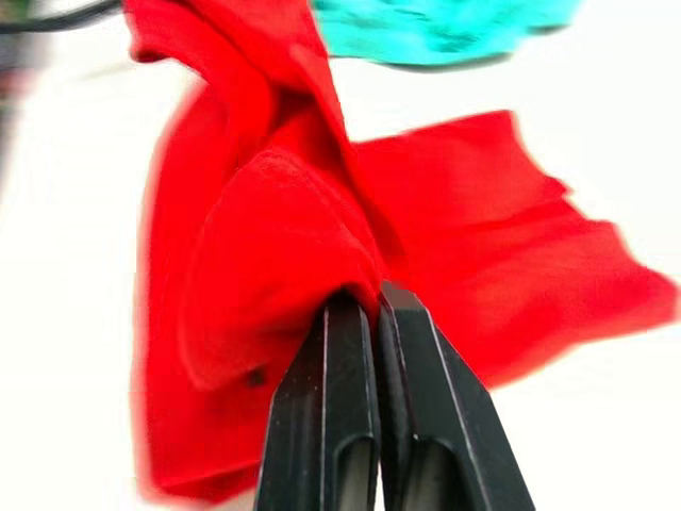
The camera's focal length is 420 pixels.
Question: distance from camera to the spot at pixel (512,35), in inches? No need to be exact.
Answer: roughly 13 in

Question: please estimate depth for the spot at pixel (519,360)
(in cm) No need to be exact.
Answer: roughly 17 cm

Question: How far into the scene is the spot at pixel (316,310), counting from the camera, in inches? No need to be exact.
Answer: roughly 3 in

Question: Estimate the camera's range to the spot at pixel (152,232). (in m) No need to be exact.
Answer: roughly 0.23 m

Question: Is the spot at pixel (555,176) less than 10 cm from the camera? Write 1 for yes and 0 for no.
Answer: 0

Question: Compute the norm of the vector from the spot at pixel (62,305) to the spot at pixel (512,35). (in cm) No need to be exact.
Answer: roughly 36 cm

